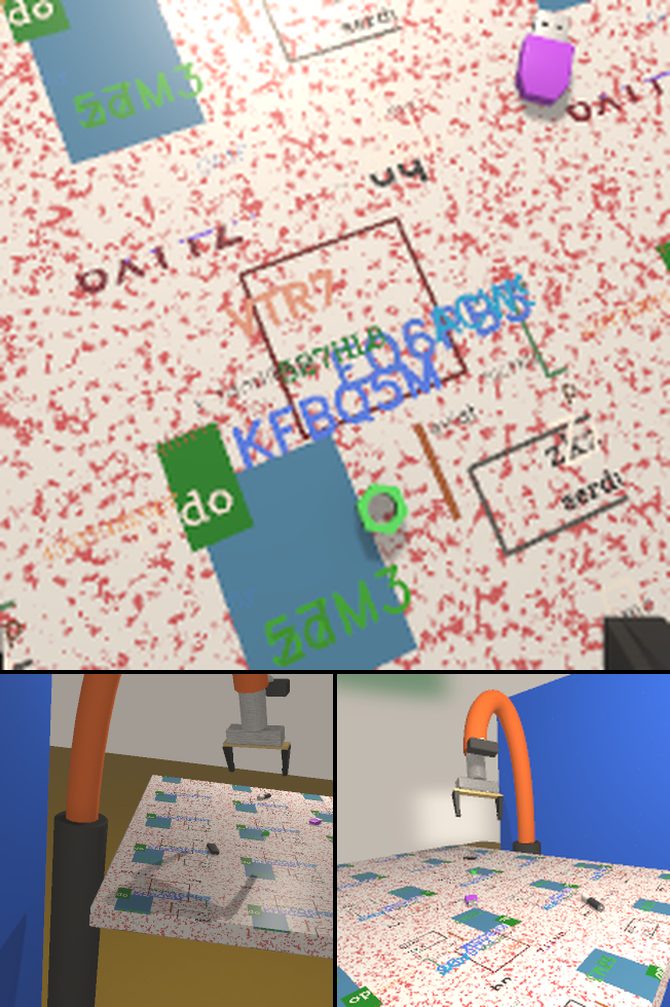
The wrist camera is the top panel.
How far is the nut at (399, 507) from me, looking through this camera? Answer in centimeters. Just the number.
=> 23.4
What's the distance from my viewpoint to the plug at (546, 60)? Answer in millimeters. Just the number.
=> 270
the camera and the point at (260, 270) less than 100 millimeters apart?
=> nope
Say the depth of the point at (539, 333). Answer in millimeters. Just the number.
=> 257
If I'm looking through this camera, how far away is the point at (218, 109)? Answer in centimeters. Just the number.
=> 26.4
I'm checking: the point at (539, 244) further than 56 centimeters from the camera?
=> nope
